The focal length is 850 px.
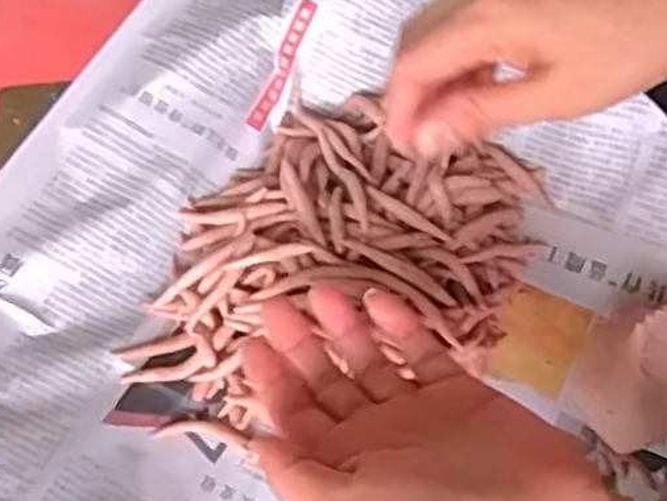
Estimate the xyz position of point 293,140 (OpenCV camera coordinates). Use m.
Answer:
(-0.021, -0.058, 0.452)

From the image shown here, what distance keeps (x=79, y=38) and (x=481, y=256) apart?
22.16 inches

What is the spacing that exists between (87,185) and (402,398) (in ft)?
0.666

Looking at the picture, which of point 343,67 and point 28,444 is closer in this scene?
point 28,444

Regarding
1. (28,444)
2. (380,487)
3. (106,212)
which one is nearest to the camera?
(380,487)

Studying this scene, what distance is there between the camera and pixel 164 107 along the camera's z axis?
0.443m

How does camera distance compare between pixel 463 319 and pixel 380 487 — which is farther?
pixel 463 319

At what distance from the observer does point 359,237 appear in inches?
15.96

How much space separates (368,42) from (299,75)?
0.041 meters

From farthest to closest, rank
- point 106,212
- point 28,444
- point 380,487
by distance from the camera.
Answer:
point 106,212, point 28,444, point 380,487

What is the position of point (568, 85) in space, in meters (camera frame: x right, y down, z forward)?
(0.086, -0.061, 0.308)

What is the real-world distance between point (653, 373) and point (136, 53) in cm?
30.1

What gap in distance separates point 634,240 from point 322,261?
0.497 ft

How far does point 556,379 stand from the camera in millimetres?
408

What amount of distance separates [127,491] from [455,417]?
17.2 cm

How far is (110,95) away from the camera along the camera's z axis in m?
0.439

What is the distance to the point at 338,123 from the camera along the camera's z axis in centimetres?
45.4

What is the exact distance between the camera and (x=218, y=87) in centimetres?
45.0

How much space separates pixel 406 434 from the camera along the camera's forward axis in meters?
0.306

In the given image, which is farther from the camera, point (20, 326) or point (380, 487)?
point (20, 326)

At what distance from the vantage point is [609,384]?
0.370 metres

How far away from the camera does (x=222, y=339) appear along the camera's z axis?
42.1 centimetres

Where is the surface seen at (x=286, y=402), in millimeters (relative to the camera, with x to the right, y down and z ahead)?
(-19, 61, 340)
